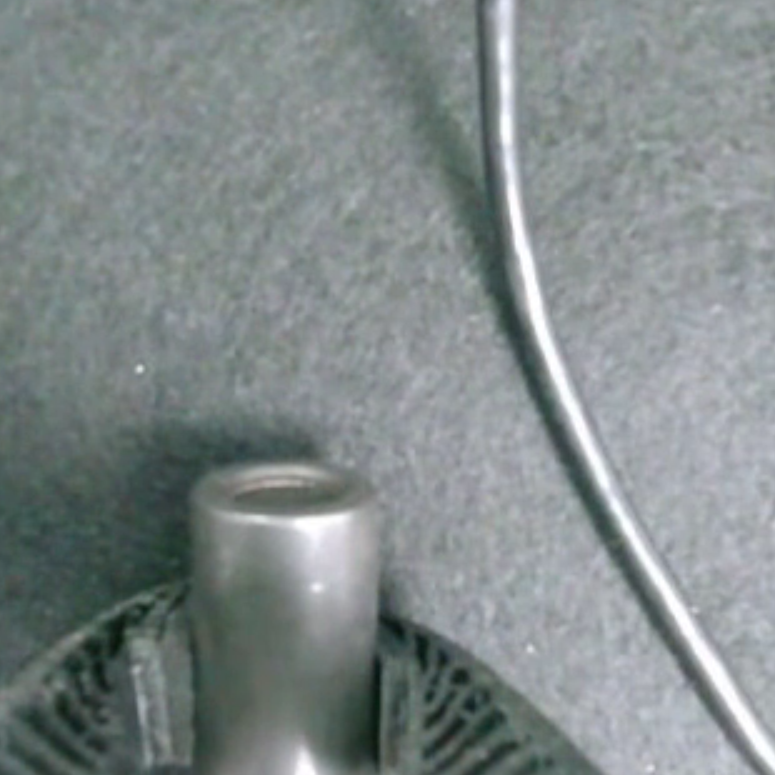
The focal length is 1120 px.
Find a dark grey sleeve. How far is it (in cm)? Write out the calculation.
Location: (283, 608)
Endpoints: (196, 653), (376, 660)
Size in pixels = √((376 − 196)² + (660 − 653)²) = 180 px
Actual size ≈ 1.8 cm
Depth = focal length × actual size ÷ size in pixels = 1120 × 1.8 ÷ 180 = 11.2 cm
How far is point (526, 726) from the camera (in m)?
0.103
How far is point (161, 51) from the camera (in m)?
0.121
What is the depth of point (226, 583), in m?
0.109
